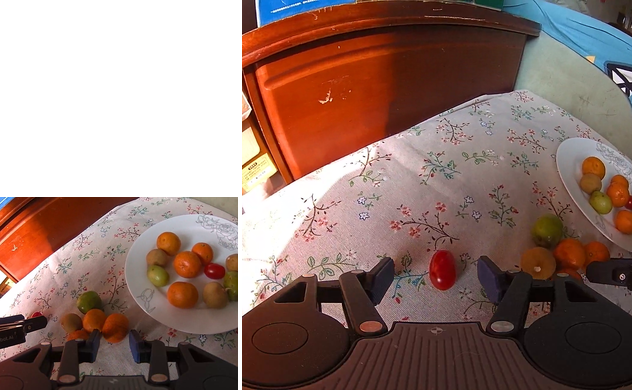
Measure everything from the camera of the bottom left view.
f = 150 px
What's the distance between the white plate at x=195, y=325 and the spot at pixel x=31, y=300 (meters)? 0.285 m
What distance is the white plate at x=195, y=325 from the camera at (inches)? 5.5 in
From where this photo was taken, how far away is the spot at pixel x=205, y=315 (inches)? 5.6 in
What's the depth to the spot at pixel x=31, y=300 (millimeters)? 277 mm
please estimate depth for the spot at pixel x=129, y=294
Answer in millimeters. 205 mm
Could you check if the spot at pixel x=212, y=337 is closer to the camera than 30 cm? Yes
